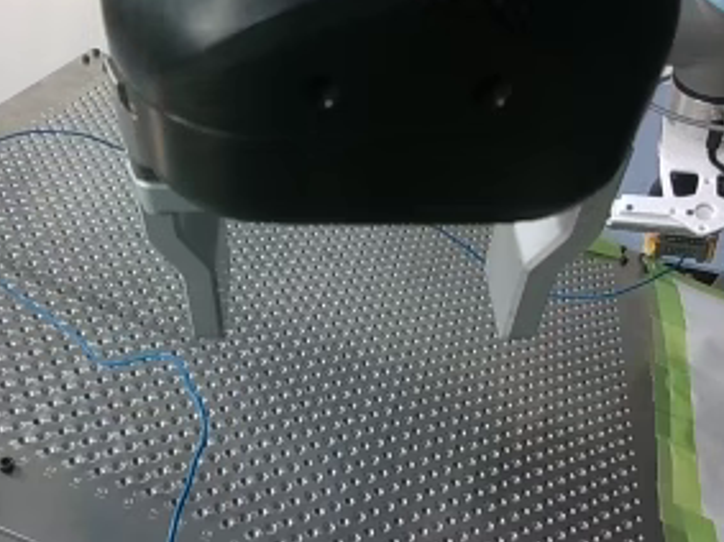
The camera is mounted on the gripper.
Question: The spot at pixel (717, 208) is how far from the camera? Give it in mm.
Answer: It's about 702 mm away.

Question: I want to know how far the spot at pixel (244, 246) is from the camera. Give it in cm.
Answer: It's roughly 82.1 cm from the lens.

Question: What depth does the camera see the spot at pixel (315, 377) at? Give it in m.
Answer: The spot at pixel (315, 377) sits about 0.697 m away.

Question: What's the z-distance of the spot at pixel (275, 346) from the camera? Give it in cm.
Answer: The spot at pixel (275, 346) sits about 71.3 cm away.

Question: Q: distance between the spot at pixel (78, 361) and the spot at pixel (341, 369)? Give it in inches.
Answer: Around 9.2 in, point to point.

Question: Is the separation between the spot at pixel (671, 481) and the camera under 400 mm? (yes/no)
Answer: no

